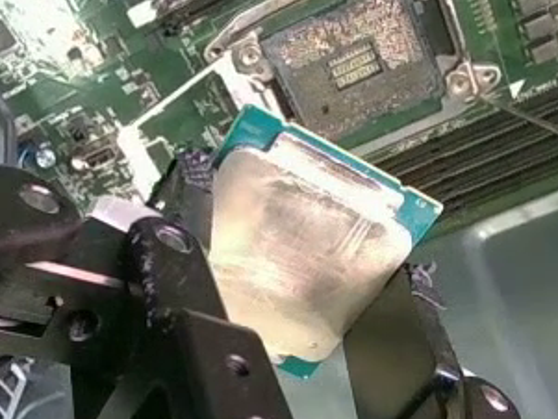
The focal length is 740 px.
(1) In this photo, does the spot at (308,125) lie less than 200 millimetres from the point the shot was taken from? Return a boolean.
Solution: False
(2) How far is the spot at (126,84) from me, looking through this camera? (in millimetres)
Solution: The spot at (126,84) sits about 304 millimetres away.
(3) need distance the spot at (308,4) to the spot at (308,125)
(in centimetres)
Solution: Estimated: 4.8 centimetres.
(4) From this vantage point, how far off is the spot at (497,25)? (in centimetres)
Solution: The camera is 29.5 centimetres from the spot at (497,25).
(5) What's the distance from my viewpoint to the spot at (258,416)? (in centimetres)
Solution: 7.9 centimetres or so.
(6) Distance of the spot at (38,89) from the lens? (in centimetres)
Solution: Close to 30.4 centimetres.
